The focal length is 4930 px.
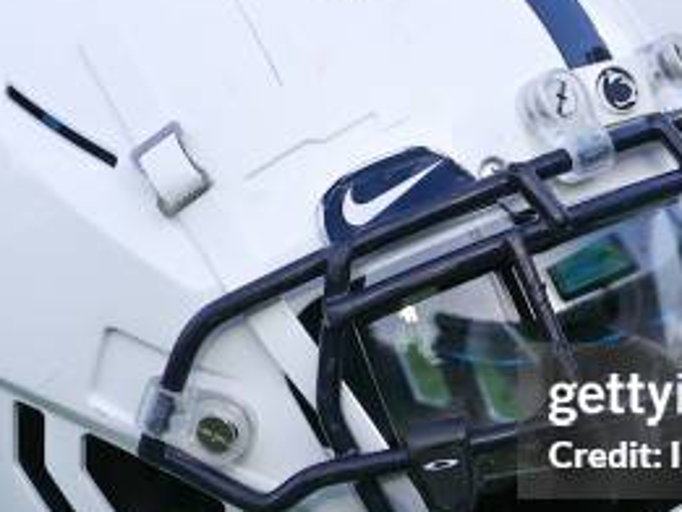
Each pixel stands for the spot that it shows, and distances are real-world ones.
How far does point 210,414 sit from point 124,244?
16 centimetres

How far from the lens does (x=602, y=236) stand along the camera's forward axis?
174 inches

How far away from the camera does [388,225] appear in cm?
389

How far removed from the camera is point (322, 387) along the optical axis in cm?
390

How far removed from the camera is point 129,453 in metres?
4.20

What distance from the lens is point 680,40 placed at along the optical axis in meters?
4.30

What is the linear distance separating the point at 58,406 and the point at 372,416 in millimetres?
343

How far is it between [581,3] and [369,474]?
57 cm

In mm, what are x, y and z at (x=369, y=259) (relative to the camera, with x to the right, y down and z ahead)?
(23, 3, 3939)

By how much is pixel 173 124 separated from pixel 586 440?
43cm

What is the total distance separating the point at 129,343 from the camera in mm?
4076

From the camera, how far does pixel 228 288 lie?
397 centimetres

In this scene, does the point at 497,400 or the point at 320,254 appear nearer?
the point at 320,254

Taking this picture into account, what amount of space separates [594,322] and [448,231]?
0.74 meters

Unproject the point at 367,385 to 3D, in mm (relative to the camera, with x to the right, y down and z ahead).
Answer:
(21, 104, 3973)

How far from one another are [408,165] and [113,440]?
37 centimetres

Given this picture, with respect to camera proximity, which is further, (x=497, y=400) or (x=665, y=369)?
(x=497, y=400)

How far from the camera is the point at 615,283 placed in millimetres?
4620

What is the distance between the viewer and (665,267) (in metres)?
4.74

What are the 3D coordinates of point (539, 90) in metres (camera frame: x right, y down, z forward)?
(0.16, -0.14, 4.01)
